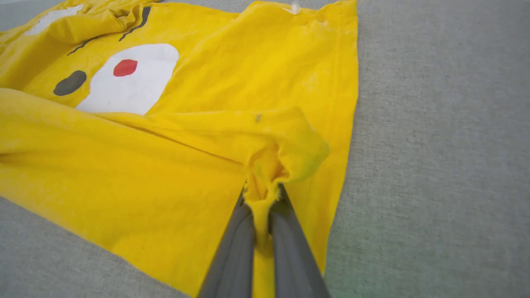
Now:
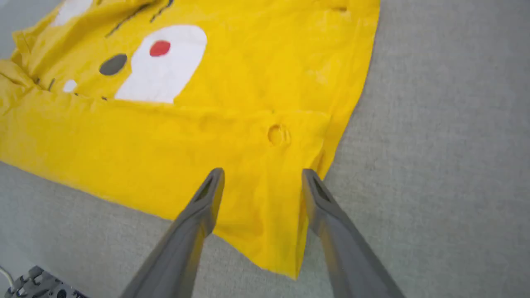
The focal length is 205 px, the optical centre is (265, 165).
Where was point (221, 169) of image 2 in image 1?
moved
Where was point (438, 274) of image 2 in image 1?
out of view
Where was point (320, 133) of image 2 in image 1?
moved
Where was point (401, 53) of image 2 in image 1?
[365, 170]
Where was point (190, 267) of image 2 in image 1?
on the gripper
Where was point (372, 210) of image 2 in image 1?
out of view
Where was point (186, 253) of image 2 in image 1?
on the gripper
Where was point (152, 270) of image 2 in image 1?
on the gripper
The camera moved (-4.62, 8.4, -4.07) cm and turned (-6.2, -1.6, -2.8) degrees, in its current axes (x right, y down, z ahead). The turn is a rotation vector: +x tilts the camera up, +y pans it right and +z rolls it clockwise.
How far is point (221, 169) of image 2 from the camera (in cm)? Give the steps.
Match in image 1: it moved, so can't triangulate
Depth by eye ≈ 10.8 cm
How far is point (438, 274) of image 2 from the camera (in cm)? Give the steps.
Match in image 1: out of view, so can't triangulate
Depth by eye ≈ 12.0 cm
